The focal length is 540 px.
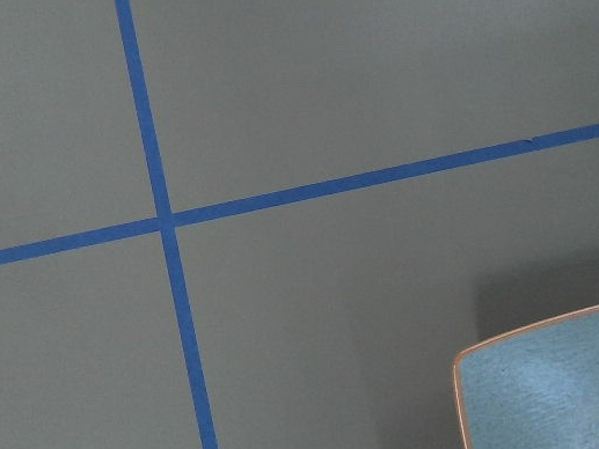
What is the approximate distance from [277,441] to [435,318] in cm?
13.8

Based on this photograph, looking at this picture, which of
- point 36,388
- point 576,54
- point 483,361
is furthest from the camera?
point 576,54

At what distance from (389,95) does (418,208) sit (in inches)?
3.39

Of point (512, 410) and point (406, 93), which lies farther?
point (406, 93)

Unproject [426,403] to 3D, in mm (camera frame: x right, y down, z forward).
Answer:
(89, 125, 372)

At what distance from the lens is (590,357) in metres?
0.330

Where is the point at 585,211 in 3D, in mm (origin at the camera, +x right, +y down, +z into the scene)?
(209, -10, 387)

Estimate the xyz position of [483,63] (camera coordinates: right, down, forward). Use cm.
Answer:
(13.7, -12.0, 39.5)

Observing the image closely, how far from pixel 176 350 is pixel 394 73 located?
25.2 cm

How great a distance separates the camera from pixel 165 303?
0.376m

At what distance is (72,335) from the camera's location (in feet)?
1.223

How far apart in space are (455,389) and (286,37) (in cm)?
26.8

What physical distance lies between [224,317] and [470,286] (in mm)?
176

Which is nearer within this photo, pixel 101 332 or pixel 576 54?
pixel 101 332

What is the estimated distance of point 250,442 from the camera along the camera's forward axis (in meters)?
0.369

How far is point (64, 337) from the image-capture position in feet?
1.222

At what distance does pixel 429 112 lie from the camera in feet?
1.283

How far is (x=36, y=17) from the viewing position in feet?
1.284

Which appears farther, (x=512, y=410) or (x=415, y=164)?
(x=415, y=164)

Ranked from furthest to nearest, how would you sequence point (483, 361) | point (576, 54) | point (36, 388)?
point (576, 54)
point (36, 388)
point (483, 361)

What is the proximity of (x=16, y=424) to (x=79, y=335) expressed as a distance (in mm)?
71

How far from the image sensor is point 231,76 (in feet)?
1.281

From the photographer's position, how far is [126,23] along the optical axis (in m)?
0.392
